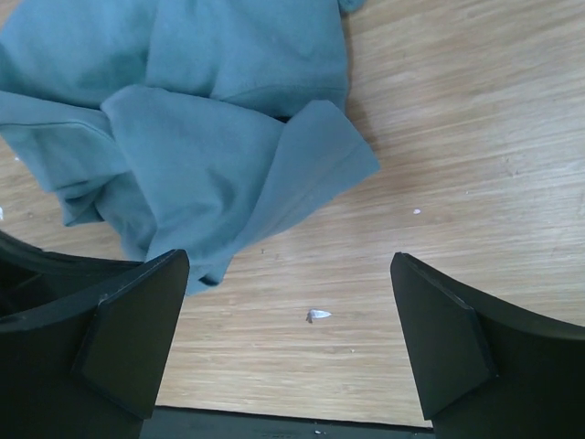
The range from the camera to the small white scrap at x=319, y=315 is 0.26 m.
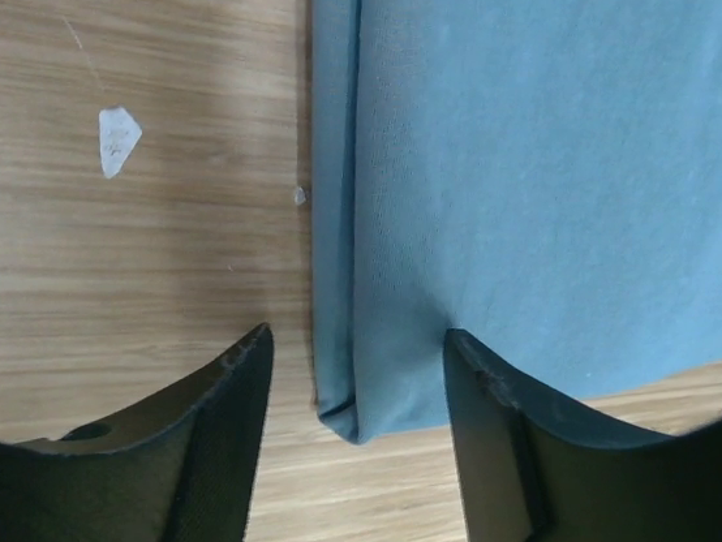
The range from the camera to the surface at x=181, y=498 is 0.08 m.
